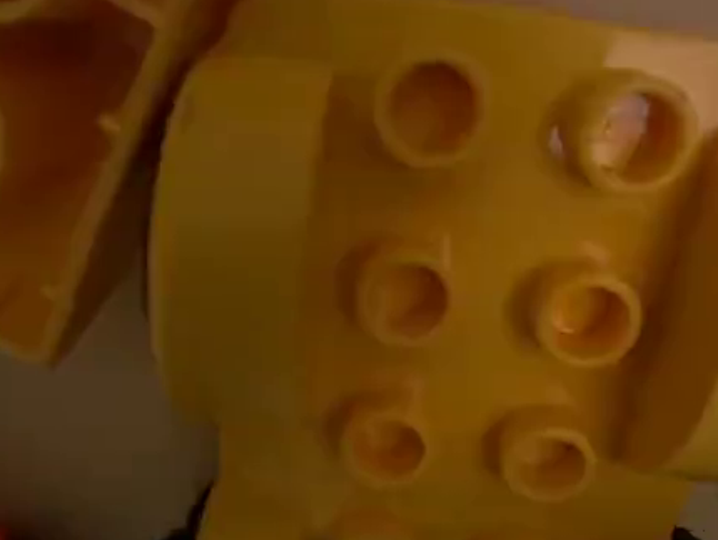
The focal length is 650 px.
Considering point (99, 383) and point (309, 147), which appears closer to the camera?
point (309, 147)

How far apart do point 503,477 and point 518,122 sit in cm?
3.3

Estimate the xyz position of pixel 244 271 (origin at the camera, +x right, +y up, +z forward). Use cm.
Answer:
(-0.9, 0.0, 5.4)

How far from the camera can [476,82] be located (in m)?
0.051

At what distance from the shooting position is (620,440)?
0.062m

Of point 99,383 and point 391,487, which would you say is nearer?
point 391,487

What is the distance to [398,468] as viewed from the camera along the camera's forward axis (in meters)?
0.062

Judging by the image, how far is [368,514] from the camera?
0.217 feet

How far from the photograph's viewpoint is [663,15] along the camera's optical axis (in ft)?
0.226

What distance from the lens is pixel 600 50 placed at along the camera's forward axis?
0.177 ft

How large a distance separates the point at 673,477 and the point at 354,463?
3.0 cm

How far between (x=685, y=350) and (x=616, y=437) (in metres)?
0.012

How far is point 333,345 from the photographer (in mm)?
60

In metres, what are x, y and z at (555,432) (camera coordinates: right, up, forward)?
(0.018, -0.015, 0.059)

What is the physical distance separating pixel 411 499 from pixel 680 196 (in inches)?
1.53

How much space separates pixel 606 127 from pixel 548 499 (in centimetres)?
3.5

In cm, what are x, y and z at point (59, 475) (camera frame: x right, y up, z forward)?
(-4.5, -3.1, 10.1)

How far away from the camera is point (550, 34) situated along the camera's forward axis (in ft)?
0.176

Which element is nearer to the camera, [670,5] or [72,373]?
[670,5]

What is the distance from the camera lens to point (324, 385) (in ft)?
0.203
